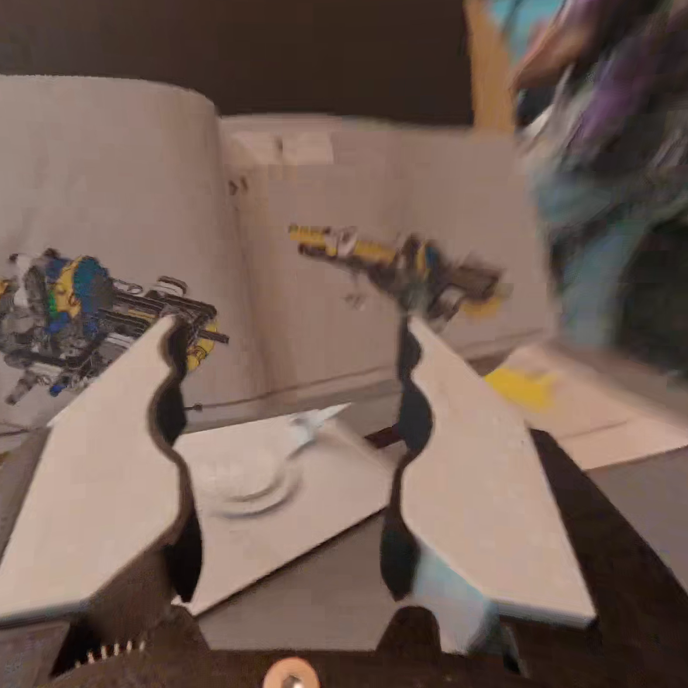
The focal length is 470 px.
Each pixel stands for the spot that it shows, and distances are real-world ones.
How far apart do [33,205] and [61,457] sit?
0.389 feet

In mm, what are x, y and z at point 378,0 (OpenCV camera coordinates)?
(16, -178, 259)

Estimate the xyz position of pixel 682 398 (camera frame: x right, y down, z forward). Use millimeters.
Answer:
(384, 65, 580)

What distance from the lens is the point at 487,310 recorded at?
0.282m

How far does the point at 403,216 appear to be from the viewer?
0.815 feet

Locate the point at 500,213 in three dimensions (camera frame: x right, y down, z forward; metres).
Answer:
(0.092, -0.077, 0.300)

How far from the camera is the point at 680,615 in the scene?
6.4 cm

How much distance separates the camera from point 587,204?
41.93 inches

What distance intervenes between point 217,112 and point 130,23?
4.5 cm

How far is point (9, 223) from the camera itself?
0.155 meters

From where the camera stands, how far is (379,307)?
23.3 centimetres

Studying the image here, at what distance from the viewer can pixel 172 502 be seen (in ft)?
0.236

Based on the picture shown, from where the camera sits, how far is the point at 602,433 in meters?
0.490

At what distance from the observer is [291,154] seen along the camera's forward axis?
214 millimetres

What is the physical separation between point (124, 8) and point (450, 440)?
0.208 m

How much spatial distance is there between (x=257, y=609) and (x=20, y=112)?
26.6 cm
